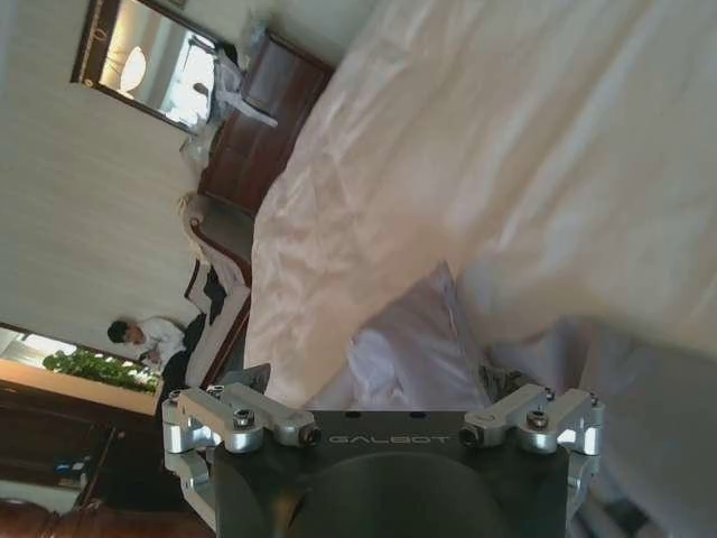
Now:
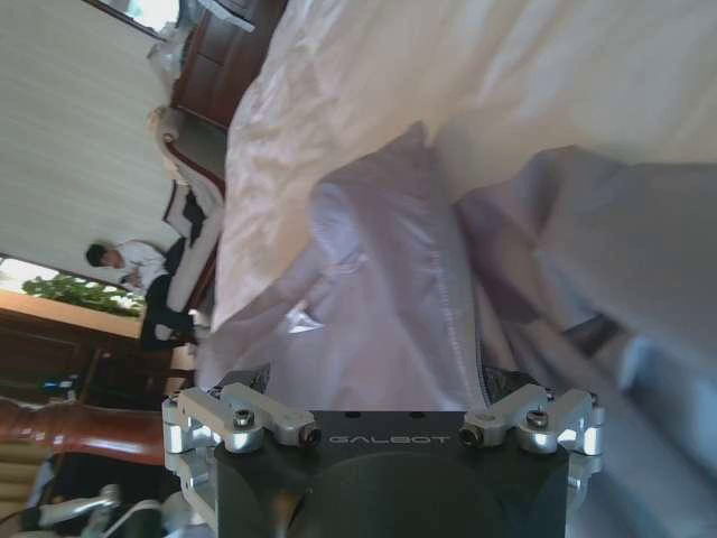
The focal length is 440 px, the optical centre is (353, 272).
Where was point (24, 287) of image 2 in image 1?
[44, 362]
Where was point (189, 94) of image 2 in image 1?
[216, 181]
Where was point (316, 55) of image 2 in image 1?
[341, 165]
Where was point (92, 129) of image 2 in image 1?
[123, 213]
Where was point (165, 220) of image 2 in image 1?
[186, 297]
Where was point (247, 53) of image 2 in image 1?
[270, 146]
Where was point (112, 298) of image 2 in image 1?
[129, 373]
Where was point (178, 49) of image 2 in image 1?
[208, 143]
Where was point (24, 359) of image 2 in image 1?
[37, 437]
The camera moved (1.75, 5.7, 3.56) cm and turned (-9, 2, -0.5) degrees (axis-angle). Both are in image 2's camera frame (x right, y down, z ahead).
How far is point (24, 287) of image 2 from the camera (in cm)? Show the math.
Match in image 1: (44, 362)
Lens distortion: small
With the camera's turn undone = (44, 362) rotated by (9, -2, 0.5) degrees = (26, 290)
Disparity in y = 290 - 287 = 3 px, too small to triangulate
Estimated depth ~ 474.0 cm
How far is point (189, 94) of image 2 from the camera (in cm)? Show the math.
Match in image 1: (216, 181)
Lens distortion: small
With the camera's turn undone = (216, 181) rotated by (9, -2, 0.5) degrees = (193, 103)
Disparity in y = 103 - 94 = 9 px, too small to triangulate
Estimated depth ~ 286.8 cm
